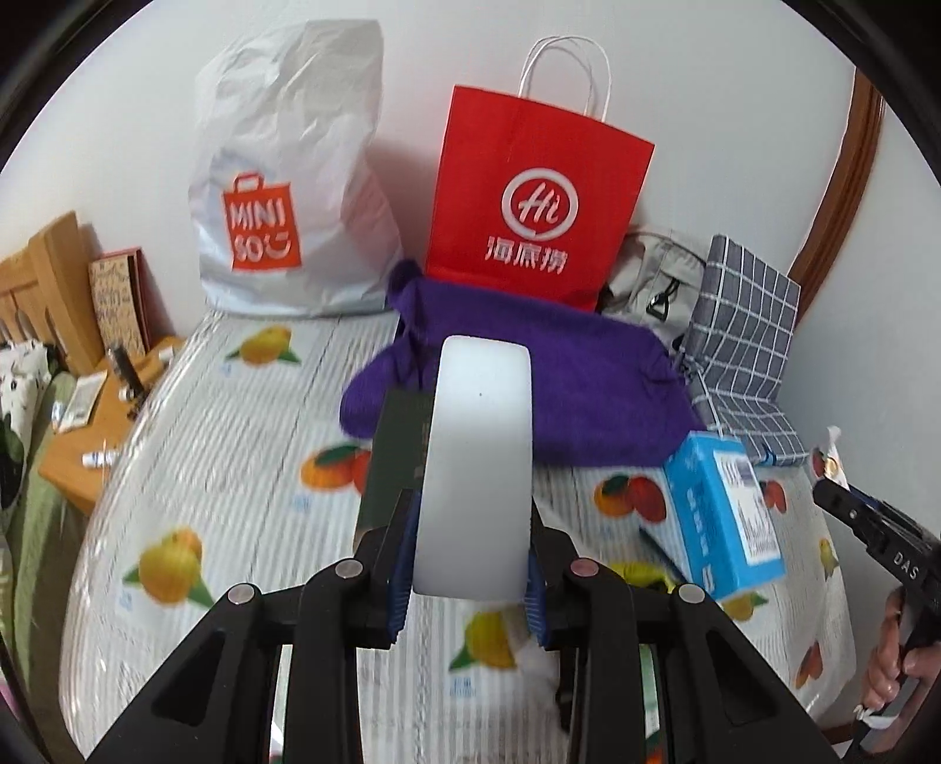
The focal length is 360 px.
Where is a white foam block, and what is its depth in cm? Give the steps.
Pixel: (471, 548)
Edges: (426, 463), (532, 475)
Apparent size = √((532 − 426)² + (475 − 463)²) = 107 px
Actual size ≈ 2.9 cm
Depth = focal length × actual size / apparent size = 360 × 2.9 / 107 = 9.8 cm
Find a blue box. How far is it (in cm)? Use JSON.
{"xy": [730, 539], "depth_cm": 22.2}
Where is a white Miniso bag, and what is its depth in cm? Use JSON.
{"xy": [292, 215], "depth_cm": 26.2}
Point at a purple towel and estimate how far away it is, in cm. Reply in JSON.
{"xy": [609, 396], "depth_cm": 38.4}
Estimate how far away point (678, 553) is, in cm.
27.2
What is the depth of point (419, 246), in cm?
48.9
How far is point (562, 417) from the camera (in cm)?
34.7
